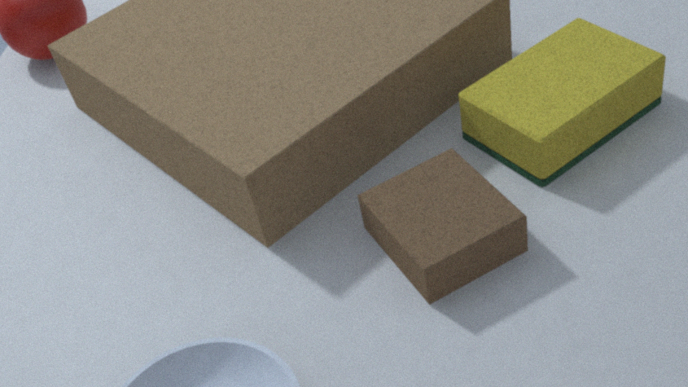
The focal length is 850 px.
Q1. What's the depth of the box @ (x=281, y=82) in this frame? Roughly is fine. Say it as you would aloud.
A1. Five hundred forty-eight millimetres

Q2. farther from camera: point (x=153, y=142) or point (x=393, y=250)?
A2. Point (x=153, y=142)

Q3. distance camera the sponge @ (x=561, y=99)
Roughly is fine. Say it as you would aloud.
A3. Five hundred twenty-two millimetres

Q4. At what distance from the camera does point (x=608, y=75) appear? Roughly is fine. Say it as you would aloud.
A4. Five hundred thirty-one millimetres

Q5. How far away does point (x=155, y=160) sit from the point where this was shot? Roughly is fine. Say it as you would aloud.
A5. Five hundred ninety-nine millimetres

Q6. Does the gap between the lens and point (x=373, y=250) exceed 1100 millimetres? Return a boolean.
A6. False

